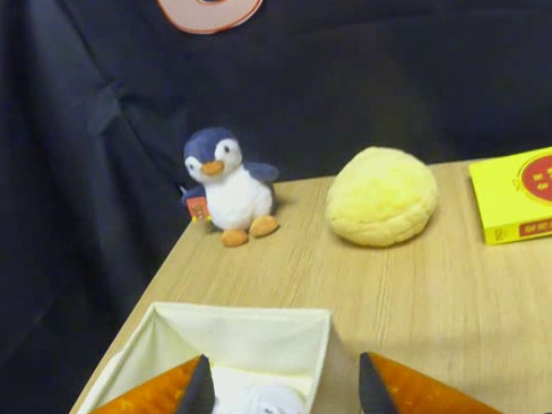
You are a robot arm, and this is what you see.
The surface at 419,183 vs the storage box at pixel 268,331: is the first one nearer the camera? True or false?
false
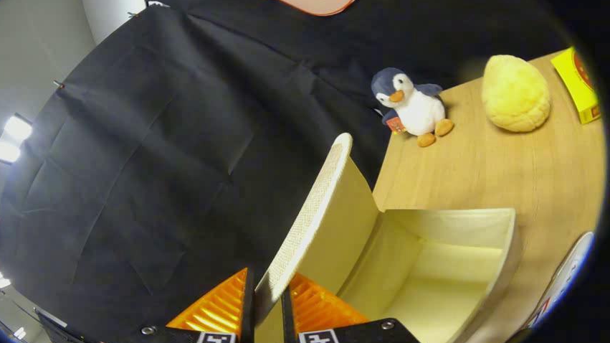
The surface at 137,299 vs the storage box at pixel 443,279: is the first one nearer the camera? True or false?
false
